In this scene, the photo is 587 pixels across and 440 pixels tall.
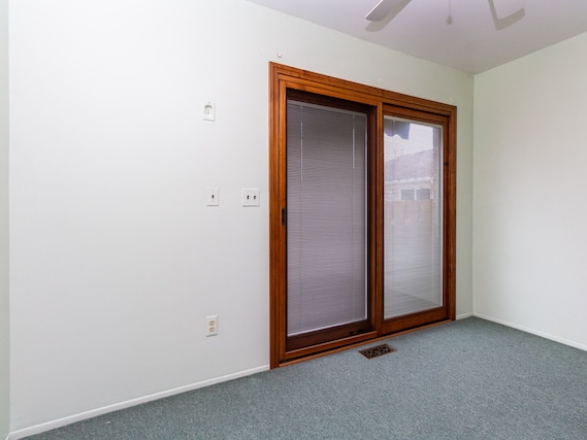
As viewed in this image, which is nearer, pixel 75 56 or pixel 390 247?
pixel 75 56

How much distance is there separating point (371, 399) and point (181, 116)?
2.04m

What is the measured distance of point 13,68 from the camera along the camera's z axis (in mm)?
1637

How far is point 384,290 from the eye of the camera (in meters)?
2.84

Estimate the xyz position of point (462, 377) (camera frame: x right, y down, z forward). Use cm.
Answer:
(112, 105, 210)

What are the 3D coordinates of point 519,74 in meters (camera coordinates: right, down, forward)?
(2.08, -1.34, 2.88)

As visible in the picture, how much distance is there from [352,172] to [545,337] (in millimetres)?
2205

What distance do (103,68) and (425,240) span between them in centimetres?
286

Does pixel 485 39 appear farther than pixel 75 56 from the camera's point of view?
Yes

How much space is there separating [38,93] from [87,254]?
0.85m

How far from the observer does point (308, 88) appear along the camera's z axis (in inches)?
93.3

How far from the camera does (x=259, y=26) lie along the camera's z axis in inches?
87.0

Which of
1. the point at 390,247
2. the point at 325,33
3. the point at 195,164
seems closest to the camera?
the point at 195,164

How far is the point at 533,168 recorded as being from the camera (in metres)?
2.79

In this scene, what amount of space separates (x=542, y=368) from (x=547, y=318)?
71 centimetres

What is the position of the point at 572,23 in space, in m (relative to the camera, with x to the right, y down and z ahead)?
(2.06, -1.46, 2.31)

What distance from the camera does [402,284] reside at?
9.78ft

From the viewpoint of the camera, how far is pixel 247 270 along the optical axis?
221 cm

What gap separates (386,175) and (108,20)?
2.21m

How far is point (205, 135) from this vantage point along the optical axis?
2066 millimetres

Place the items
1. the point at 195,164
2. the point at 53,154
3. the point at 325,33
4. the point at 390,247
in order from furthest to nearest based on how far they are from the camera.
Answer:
the point at 390,247, the point at 325,33, the point at 195,164, the point at 53,154

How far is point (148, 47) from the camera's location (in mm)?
1910

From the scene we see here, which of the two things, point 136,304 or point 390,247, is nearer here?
point 136,304
